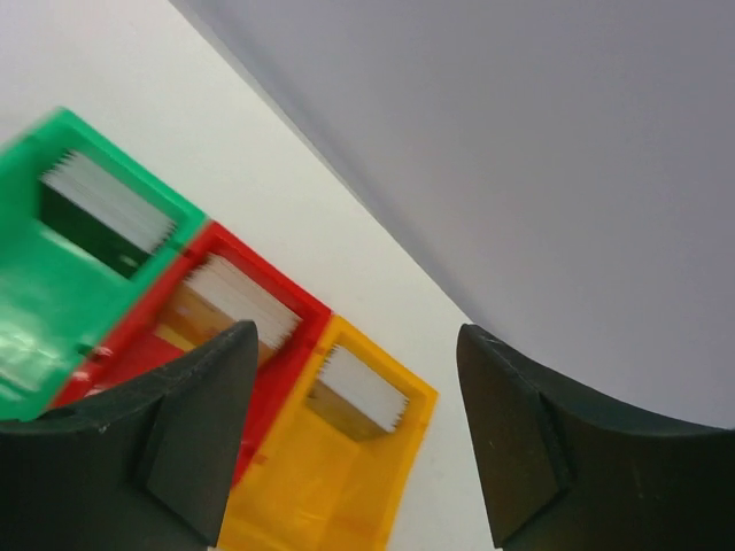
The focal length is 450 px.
**Which is nearest the camera out of the spot at pixel (242, 383) and the spot at pixel (267, 522)? Reply in plain English.**
Pretty sure it's the spot at pixel (242, 383).

**Estimate the real-world distance between the spot at pixel (327, 373) and the spot at pixel (79, 411). Reply in plain English.**
Just about 0.291 m.

**What is the distance between the camera and the spot at pixel (383, 405)? Reply in plain English.**
About 0.373 m from the camera.

**Find the depth of the spot at pixel (236, 383). Reply in plain English.**
I'd say 0.127 m.

**farther from camera: the spot at pixel (82, 209) or the spot at pixel (79, 411)? Reply in plain English.**
The spot at pixel (82, 209) lies farther out.

**How far away does the spot at pixel (327, 373) sit from the point where this was shot? Reply in plain English.**
Roughly 0.358 m.

**I need the actual distance from the spot at pixel (242, 383) to the spot at pixel (383, 405), not the on-screen one. Reply in plain English.**
0.255 m

